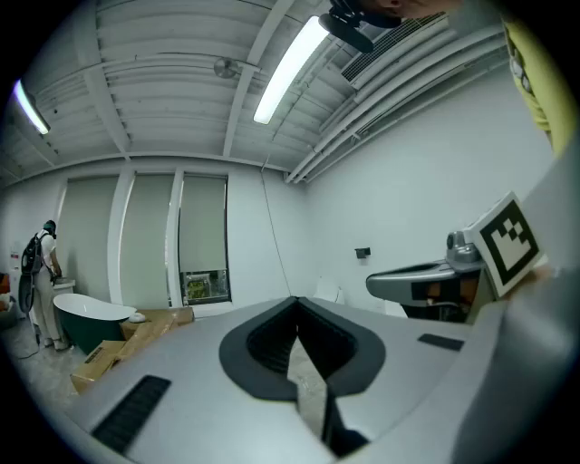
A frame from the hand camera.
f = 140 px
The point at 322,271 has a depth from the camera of 7.6 feet.
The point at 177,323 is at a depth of 2.9 feet.
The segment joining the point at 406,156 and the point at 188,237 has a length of 10.0 feet.
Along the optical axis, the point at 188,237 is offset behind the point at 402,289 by 5.4 feet.
